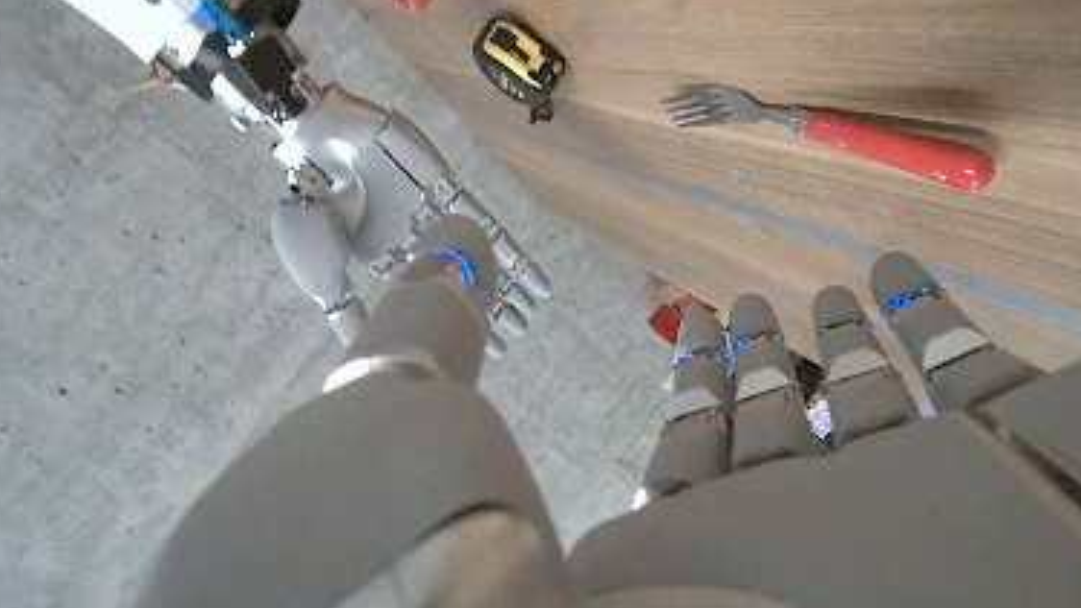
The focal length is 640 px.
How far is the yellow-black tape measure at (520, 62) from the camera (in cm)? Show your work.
Actual size ≈ 6.5 cm
Edges: (484, 25), (551, 93)
Size in pixels = sqrt((551 - 484)^2 + (93 - 25)^2) = 95 px
Depth = focal length * actual size / size in pixels = 640 * 6.5 / 95 = 43.8 cm
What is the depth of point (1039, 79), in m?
0.202
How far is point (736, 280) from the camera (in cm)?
62.1
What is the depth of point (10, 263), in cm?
72.6
